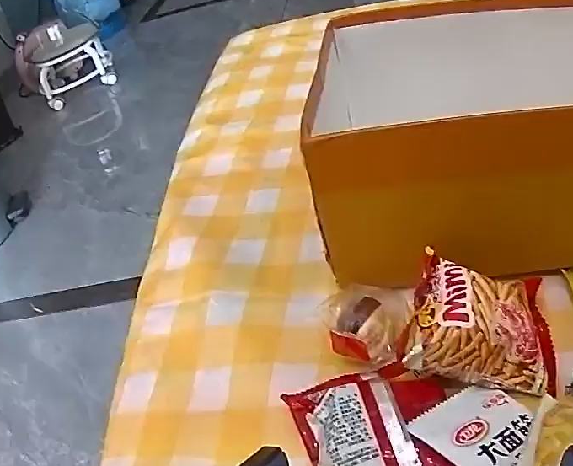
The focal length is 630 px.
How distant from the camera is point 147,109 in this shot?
5.781 ft

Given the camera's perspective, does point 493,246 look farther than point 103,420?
No

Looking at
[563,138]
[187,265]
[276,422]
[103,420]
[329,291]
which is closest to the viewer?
[563,138]

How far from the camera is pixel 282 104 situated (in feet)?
2.137

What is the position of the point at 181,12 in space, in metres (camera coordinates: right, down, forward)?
(-0.456, -0.897, 2.447)

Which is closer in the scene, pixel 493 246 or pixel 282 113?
pixel 493 246

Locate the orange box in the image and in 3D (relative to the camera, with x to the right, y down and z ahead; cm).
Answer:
(538,184), at (14.2, -3.0, 33.7)

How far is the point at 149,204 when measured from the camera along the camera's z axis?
135.9 cm

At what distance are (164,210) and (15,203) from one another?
108.9cm

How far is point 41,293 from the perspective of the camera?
48.37 inches

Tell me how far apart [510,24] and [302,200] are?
0.228m

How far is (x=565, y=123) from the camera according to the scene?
1.018 ft

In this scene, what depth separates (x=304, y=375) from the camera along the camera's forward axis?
37.2 centimetres

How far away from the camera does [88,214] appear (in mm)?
1405

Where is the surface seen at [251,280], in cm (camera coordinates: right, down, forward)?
(-2.5, 3.3, 45.0)

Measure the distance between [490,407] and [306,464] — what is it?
4.13 inches

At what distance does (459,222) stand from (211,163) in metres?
0.297

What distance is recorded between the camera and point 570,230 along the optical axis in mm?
353
